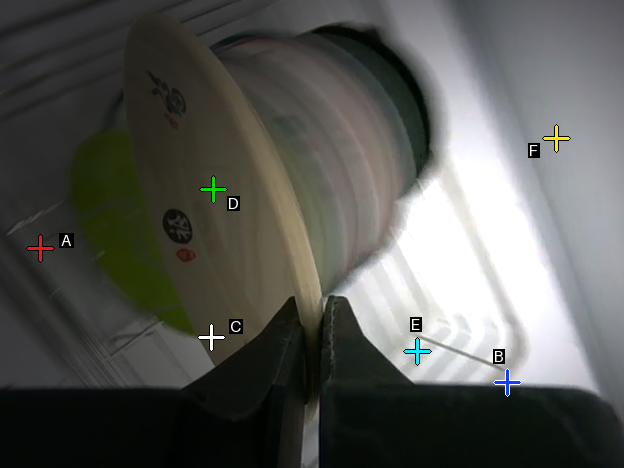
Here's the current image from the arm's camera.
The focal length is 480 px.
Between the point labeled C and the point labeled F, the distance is 542 millimetres.
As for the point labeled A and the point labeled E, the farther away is the point labeled E.
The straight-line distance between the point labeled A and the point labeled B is 535 millimetres.
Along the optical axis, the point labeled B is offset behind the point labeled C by 353 millimetres.
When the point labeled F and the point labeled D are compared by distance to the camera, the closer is the point labeled D.
